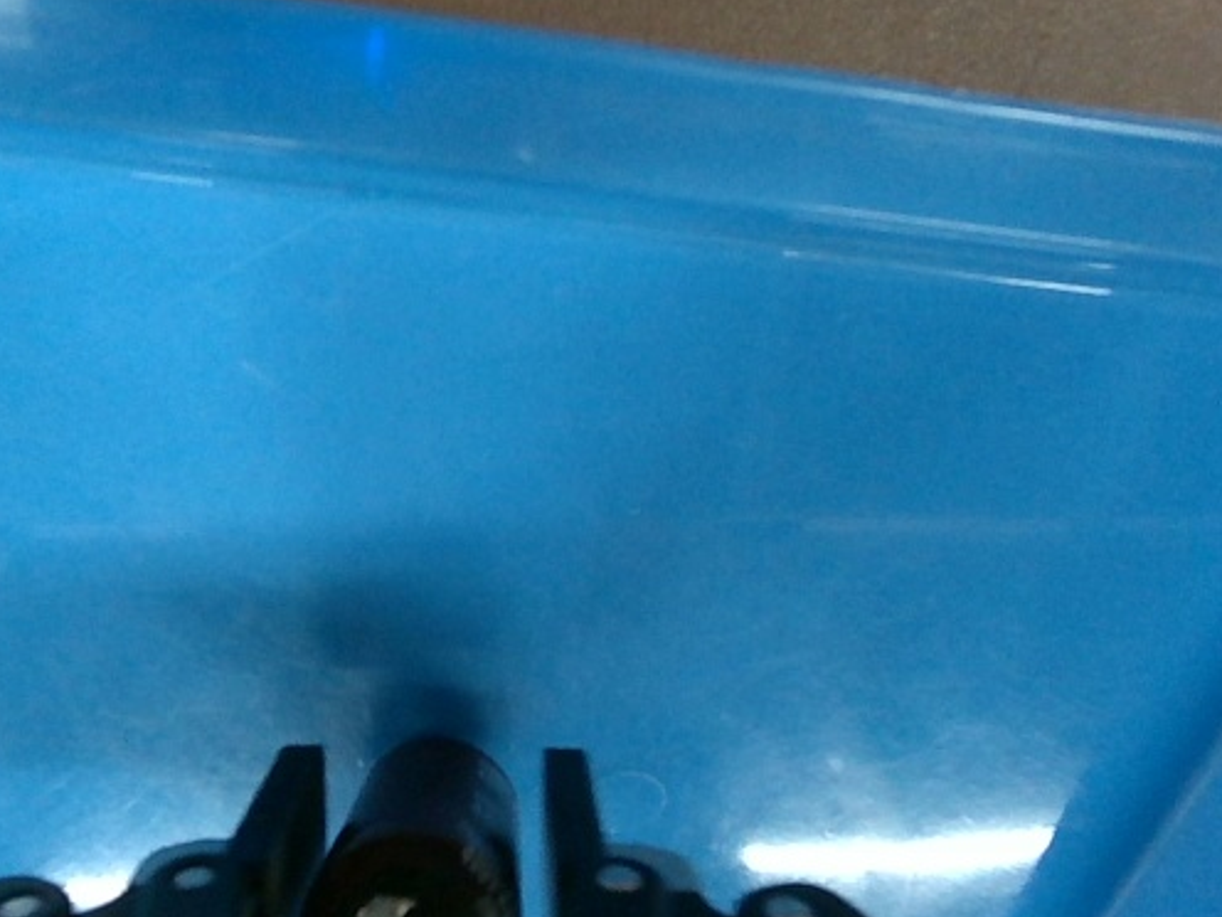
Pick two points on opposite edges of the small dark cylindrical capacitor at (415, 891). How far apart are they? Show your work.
Physical span ≈ 2.9 cm
Edges: (311, 891), (518, 891)
Apparent span = 518 − 311 = 207 px
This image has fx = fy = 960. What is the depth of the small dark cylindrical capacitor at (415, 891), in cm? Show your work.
Depth = focal length × physical span ÷ apparent span = 960 × 2.9 ÷ 207 = 13.4 cm
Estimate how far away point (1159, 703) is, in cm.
18.1
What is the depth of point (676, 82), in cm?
12.2
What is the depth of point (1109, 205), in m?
0.133
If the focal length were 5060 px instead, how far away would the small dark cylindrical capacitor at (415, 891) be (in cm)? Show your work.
Depth = focal length × physical span ÷ apparent span = 5060 × 2.9 ÷ 207 = 70.9 cm
